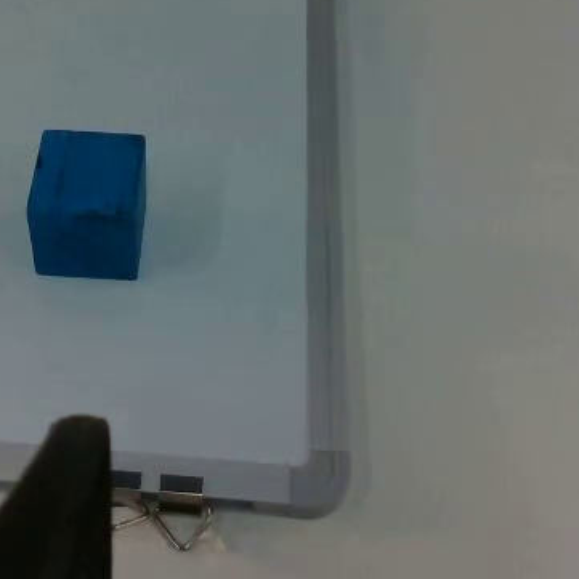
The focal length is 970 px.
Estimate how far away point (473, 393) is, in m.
0.418
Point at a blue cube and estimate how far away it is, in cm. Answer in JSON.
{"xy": [87, 194], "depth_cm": 42.3}
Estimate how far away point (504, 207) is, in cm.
48.1
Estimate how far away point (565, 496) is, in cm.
38.7
